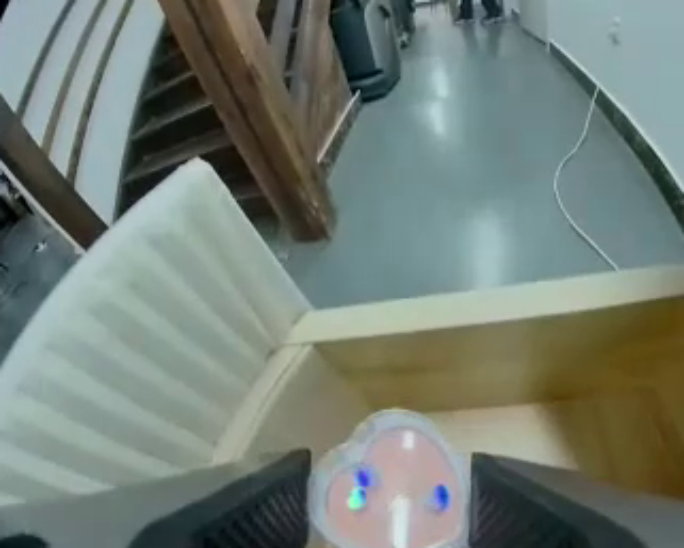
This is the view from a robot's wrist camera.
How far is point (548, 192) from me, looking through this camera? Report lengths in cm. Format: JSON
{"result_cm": 99}

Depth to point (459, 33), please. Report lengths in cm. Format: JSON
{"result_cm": 284}

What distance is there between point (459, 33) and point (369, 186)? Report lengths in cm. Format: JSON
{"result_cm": 282}

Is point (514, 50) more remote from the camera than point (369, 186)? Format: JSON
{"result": true}

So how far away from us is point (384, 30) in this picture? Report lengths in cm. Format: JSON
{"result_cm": 193}

